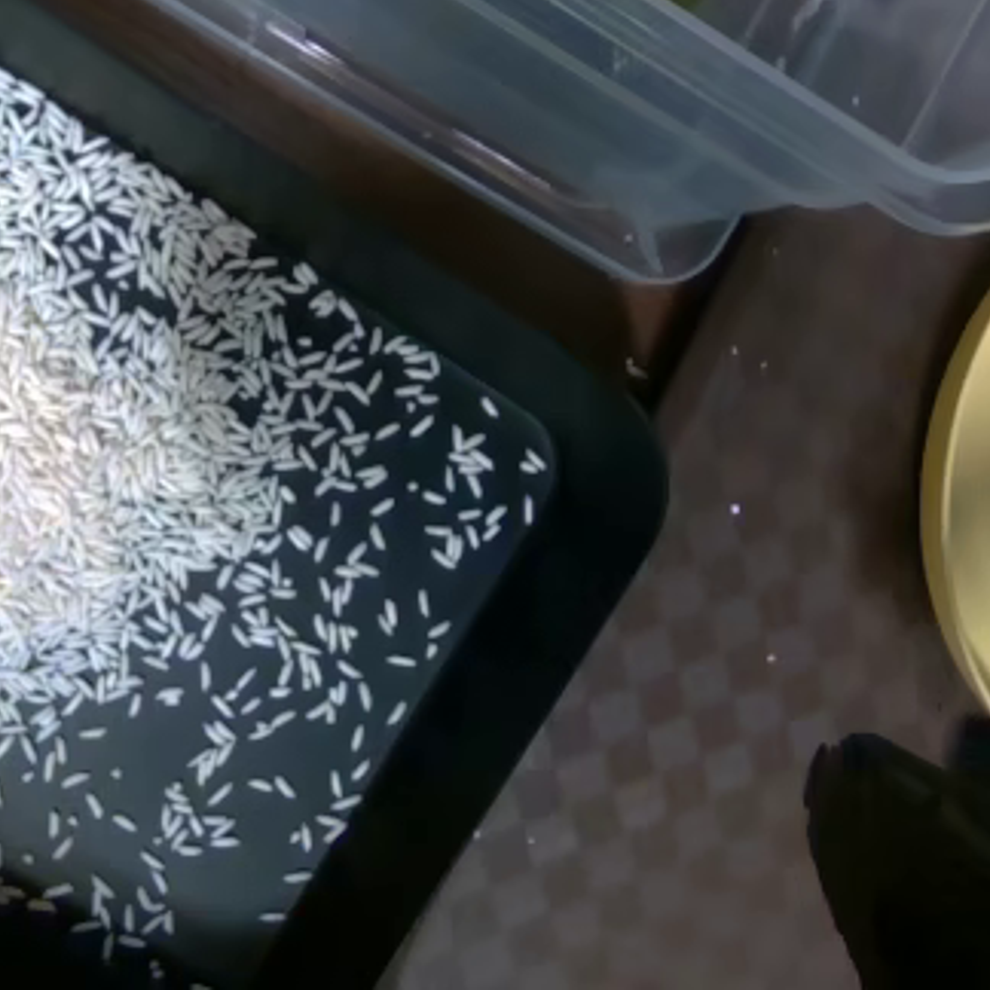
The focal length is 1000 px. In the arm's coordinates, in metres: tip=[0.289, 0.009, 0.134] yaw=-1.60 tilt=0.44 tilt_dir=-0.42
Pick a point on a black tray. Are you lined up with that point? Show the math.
Black tray: pixel (520, 649)
Spot straight below the gripper: (251, 553)
Gap right in the image ≈ 0.063 m
Gap up in the image ≈ -0.022 m
Image right, in the arm's axes = (cos(yaw), sin(yaw)) = (cos(-1.60), sin(-1.60)) = (-0.029, -1.000)
Image up, in the arm's axes = (-sin(yaw), cos(yaw)) = (1.000, -0.029)
Move = gap right × image right + gap up × image up = 0.063 × (-0.029, -1.000) + (-0.022) × (1.000, -0.029) = (-0.024, -0.062) m
Goal = tip + move = (0.289, 0.009) + (-0.024, -0.062) = (0.265, -0.053) m
Length of the move = √((-0.024)² + (-0.062)²) = 0.066 m
Lined up (within 0.02 m)? 0.066 ≥ 0.02, so no
